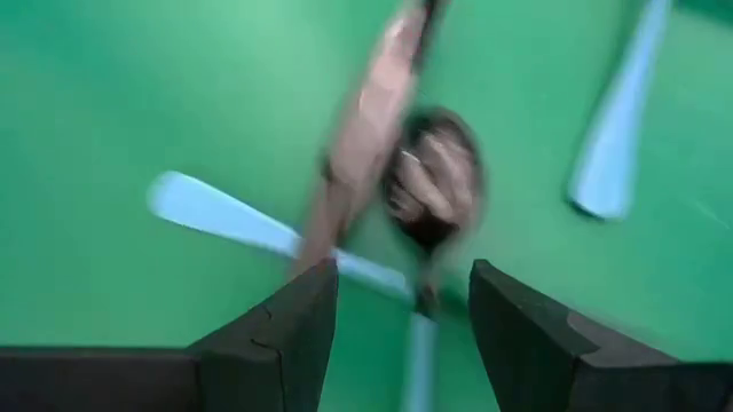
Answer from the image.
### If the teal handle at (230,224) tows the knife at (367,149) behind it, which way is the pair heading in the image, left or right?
left

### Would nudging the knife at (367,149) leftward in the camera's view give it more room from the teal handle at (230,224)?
no

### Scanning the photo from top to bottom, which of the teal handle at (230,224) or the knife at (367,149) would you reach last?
the teal handle

